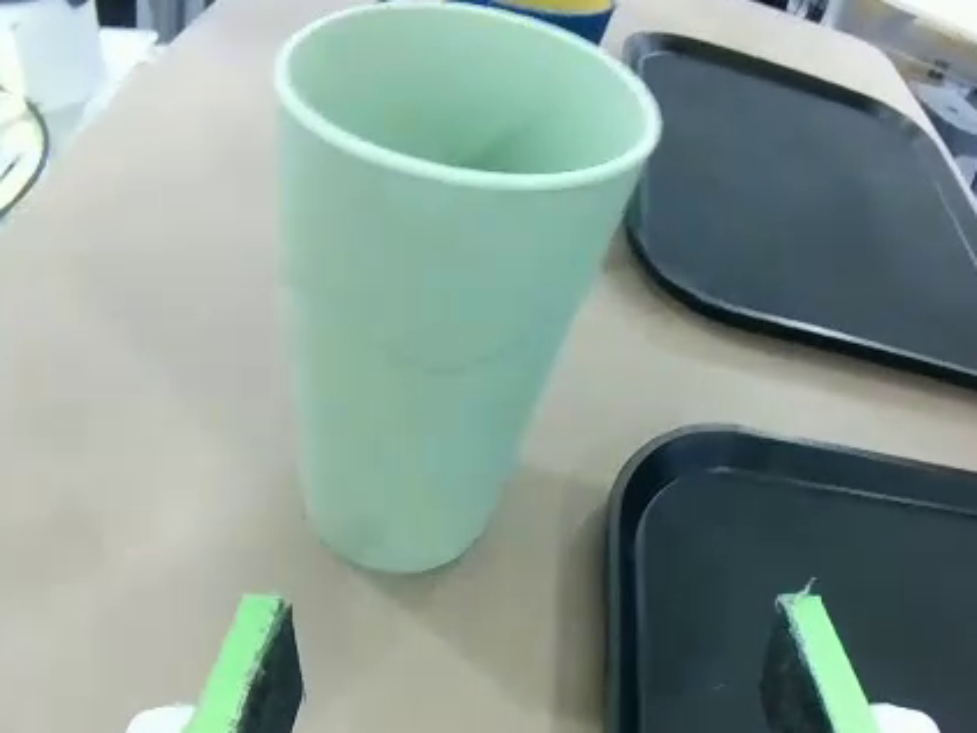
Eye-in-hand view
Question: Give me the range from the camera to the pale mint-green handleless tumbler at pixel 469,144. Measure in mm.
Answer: Approximately 229 millimeters.

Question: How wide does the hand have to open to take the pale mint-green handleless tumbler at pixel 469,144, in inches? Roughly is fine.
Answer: My estimate is 3 inches.

